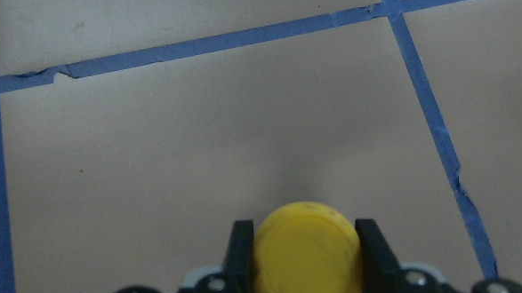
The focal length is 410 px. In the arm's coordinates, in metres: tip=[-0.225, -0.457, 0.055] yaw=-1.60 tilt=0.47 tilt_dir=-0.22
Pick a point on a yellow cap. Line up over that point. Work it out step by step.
Yellow cap: at (308, 257)
Spot straight below the gripper: (303, 246)
Error right in the image ≈ -0.002 m
Error up in the image ≈ -0.004 m
Image right, in the arm's axes = (cos(yaw), sin(yaw)) = (cos(-1.60), sin(-1.60)) = (-0.029, -1.000)
Image up, in the arm's axes = (-sin(yaw), cos(yaw)) = (1.000, -0.029)
Move = error right × image right + error up × image up = -0.002 × (-0.029, -1.000) + (-0.004) × (1.000, -0.029) = (-0.004, 0.002) m
Target = tip + move = (-0.225, -0.457) + (-0.004, 0.002) = (-0.229, -0.455) m
Length of the move = √((-0.004)² + 0.002²) = 0.004 m
Already lined up (within 0.02 m)? 0.004 < 0.02, so yes
